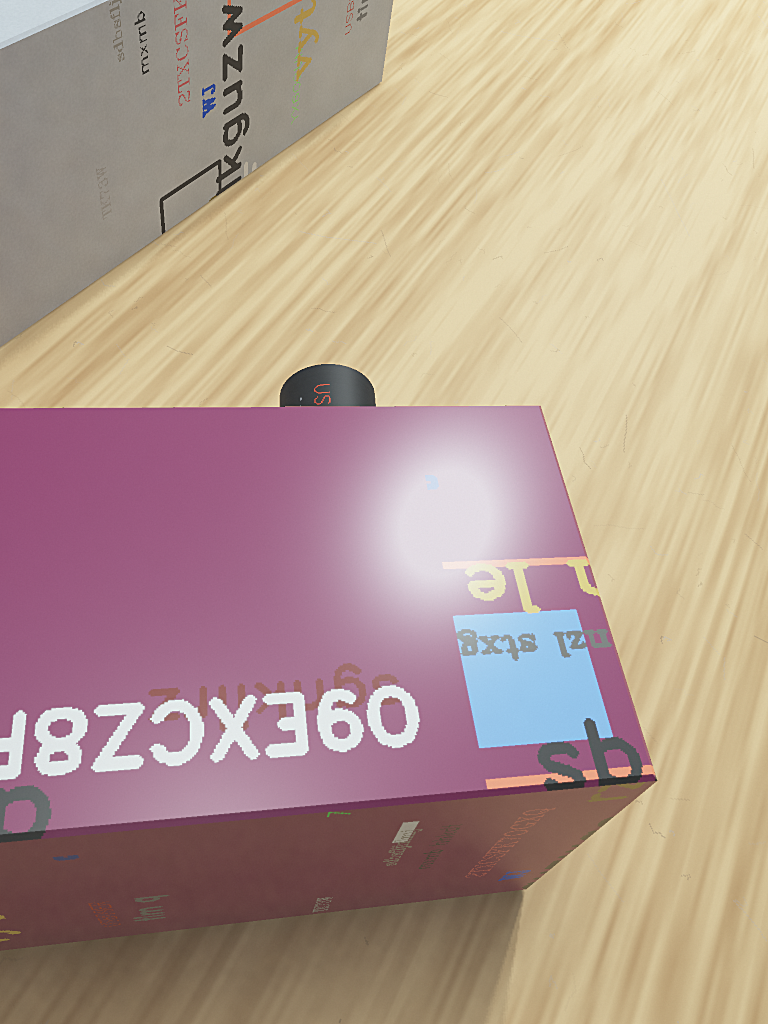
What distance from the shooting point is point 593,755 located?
0.414 feet

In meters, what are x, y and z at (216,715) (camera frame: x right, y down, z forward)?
(-0.023, 0.028, 0.122)

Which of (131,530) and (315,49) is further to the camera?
(315,49)

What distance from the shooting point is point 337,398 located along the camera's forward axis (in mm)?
221

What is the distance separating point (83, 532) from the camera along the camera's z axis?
0.136 m

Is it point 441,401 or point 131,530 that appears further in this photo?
point 441,401

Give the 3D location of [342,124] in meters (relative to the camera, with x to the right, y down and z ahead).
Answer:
(-0.016, -0.151, 0.340)

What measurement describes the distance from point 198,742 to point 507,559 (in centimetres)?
5.7

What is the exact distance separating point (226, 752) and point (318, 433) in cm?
5.9

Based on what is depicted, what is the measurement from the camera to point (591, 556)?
236mm

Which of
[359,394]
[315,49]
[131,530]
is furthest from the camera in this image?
[315,49]

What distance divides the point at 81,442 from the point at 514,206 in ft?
0.750

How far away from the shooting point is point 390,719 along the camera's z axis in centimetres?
12.5

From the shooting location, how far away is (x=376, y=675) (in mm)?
129

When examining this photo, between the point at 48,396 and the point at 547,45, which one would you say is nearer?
the point at 48,396

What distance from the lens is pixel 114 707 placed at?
12.0 cm

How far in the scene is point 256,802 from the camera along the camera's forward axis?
0.379 ft

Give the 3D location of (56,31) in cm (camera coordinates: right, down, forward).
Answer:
(-7.8, -11.5, 20.8)

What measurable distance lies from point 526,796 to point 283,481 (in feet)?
0.207

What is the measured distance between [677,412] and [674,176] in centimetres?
13.3

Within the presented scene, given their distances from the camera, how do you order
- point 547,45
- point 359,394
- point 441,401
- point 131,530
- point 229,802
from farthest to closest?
1. point 547,45
2. point 441,401
3. point 359,394
4. point 131,530
5. point 229,802

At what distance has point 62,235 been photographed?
0.246 m

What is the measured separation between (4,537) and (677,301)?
0.248 meters
